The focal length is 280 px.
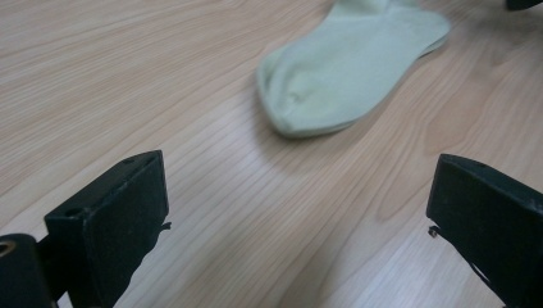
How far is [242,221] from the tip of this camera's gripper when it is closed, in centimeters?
3.8

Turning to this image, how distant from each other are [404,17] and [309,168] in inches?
6.87

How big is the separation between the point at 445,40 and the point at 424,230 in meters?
0.162

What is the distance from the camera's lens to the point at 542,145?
0.181m

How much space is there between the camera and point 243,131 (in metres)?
0.160

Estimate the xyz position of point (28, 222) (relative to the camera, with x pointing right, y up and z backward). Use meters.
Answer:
(-0.106, -0.030, -0.120)

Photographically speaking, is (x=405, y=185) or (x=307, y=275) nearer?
(x=307, y=275)

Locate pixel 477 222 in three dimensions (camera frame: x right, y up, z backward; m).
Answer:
(0.055, -0.018, -0.073)

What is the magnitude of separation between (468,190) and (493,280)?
2.3cm

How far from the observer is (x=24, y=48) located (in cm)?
17.4

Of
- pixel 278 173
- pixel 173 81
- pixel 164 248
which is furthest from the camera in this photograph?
pixel 173 81

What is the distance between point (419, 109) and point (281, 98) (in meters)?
0.097

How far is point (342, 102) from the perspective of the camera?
0.178m

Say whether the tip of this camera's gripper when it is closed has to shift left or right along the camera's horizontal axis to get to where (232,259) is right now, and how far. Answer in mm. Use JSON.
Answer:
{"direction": "left", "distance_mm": 27}

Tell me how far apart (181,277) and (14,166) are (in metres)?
0.099

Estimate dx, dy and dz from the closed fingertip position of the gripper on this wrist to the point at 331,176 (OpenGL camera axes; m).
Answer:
(0.023, -0.005, -0.037)

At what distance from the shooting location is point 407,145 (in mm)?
169

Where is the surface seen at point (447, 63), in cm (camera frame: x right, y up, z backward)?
(13.9, 7.2, -21.9)

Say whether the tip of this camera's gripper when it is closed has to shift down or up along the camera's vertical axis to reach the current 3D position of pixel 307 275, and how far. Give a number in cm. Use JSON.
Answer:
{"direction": "down", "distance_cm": 4.6}

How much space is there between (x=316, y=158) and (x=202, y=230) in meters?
0.071

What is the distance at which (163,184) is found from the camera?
0.087 m

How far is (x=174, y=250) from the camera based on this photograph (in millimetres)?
121

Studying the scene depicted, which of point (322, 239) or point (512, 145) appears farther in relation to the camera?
point (512, 145)

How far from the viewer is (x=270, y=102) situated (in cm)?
15.9

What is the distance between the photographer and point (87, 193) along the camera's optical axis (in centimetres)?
6.4

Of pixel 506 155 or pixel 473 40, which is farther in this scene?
pixel 473 40

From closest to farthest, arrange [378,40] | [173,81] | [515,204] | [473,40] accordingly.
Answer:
[515,204] < [173,81] < [378,40] < [473,40]
